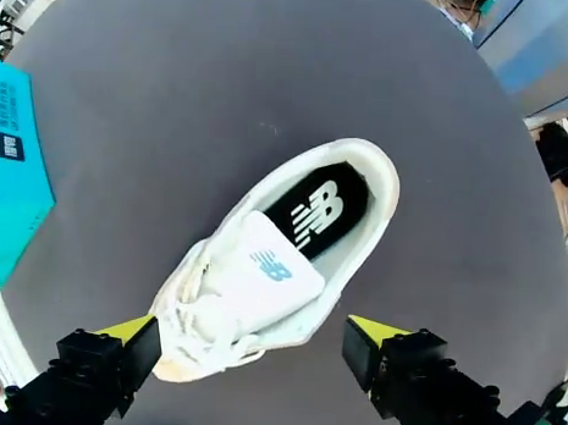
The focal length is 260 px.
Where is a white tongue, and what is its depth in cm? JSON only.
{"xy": [262, 280], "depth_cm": 15.7}
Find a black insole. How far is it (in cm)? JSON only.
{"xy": [321, 209], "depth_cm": 20.3}
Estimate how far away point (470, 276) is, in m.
0.215
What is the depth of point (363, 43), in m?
0.234
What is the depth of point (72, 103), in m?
0.303
